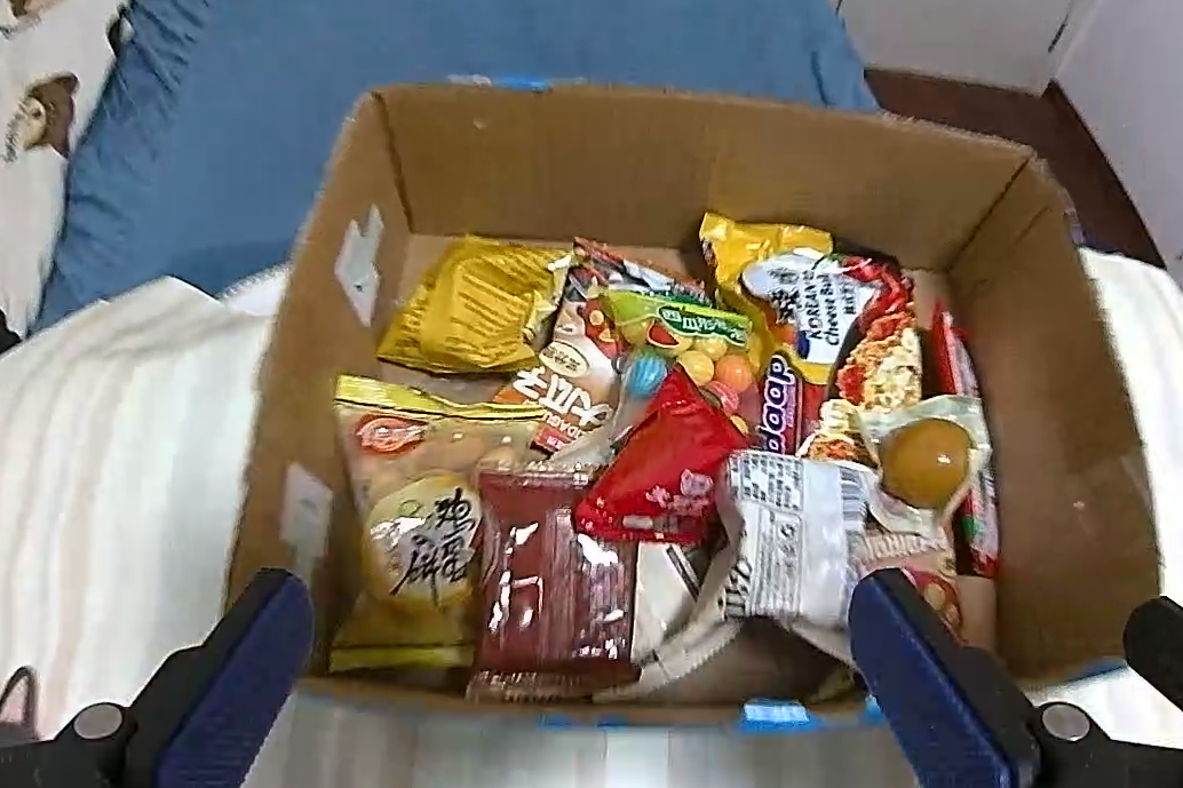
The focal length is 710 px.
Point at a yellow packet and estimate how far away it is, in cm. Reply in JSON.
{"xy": [476, 307], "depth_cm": 31.7}
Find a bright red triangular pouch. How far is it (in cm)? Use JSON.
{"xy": [665, 472], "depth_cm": 24.6}
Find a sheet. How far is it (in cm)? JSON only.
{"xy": [459, 21], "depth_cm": 100.6}
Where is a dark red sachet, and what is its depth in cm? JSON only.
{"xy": [550, 581], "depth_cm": 24.9}
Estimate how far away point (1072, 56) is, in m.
1.579
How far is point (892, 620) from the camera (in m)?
0.094
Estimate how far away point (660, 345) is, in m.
0.292
